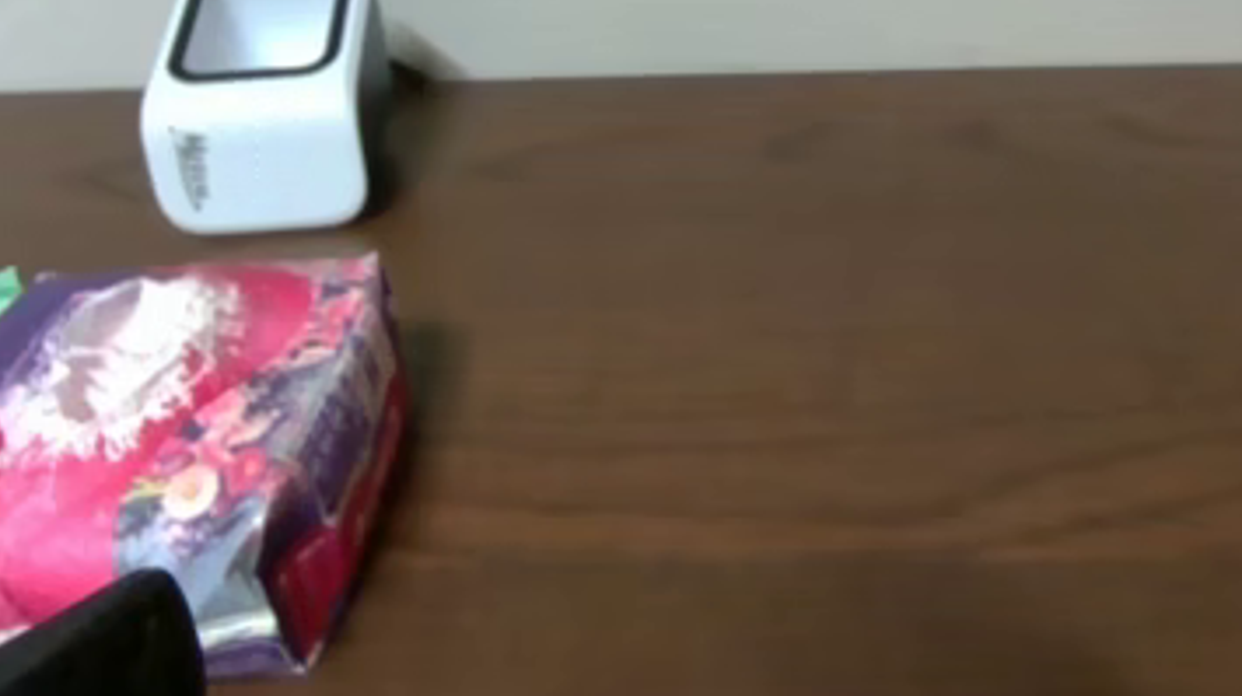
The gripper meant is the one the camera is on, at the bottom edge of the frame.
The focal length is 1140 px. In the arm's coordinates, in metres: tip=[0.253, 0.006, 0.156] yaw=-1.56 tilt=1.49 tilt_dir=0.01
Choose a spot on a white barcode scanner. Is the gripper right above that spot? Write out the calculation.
White barcode scanner: pixel (271, 78)
Going straight down, the gripper lands: below the picture
Offset right in the picture ≈ -0.199 m
Offset up in the picture ≈ 0.372 m
Picture right, in the arm's axes = (cos(yaw), sin(yaw)) = (cos(-1.56), sin(-1.56)) = (0.011, -1.000)
Picture up, in the arm's axes = (-sin(yaw), cos(yaw)) = (1.000, 0.011)
Move = offset right * picture right + offset up * picture up = -0.199 * (0.011, -1.000) + 0.372 * (1.000, 0.011) = (0.370, 0.203) m
Target = tip + move = (0.253, 0.006) + (0.370, 0.203) = (0.623, 0.209) m
Length of the move = sqrt(0.370^2 + 0.203^2) = 0.422 m
Lined up (within 0.02 m)? 0.422 >= 0.02, so no
